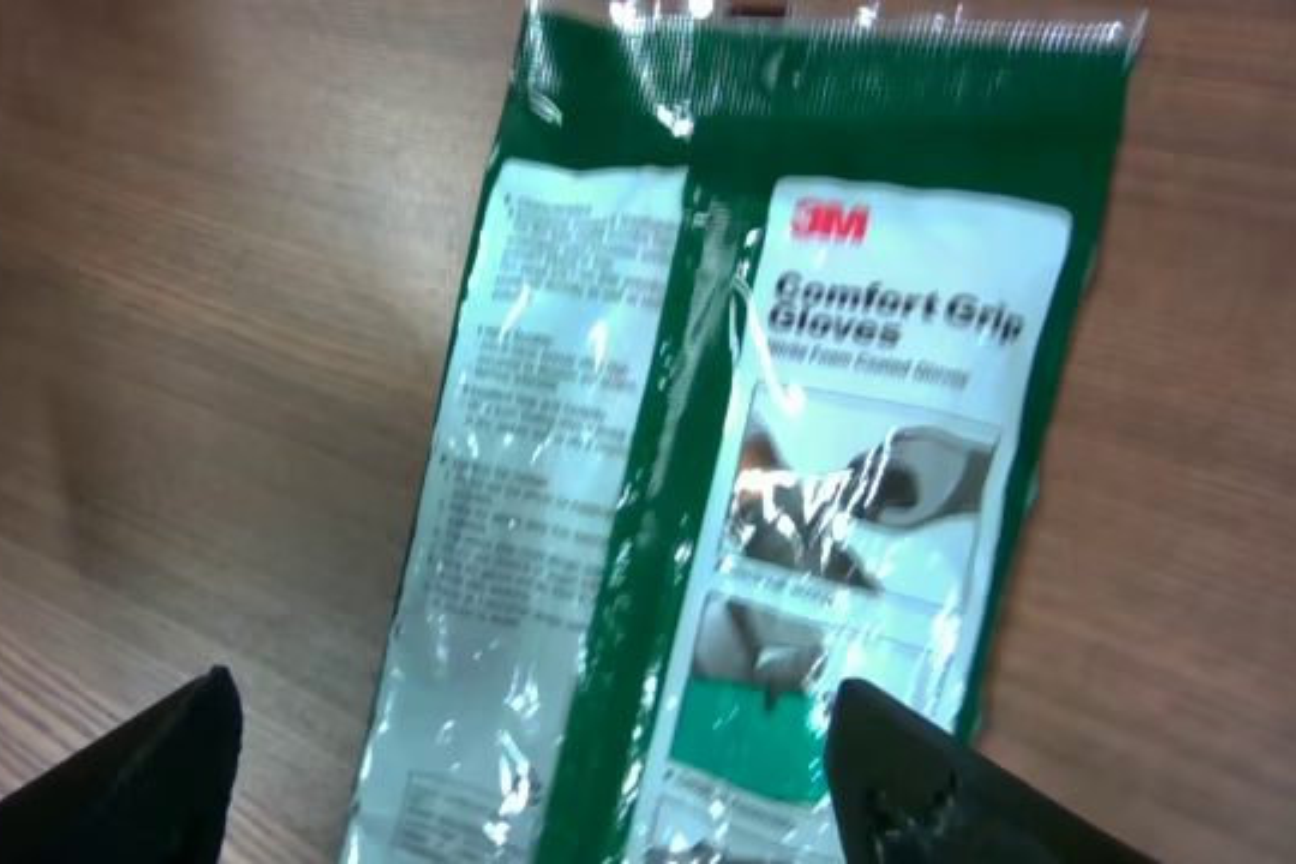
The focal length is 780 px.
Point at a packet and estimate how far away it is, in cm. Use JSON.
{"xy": [793, 193], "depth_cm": 17.6}
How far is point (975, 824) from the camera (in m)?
0.064
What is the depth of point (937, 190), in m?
0.169
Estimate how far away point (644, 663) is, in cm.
17.7
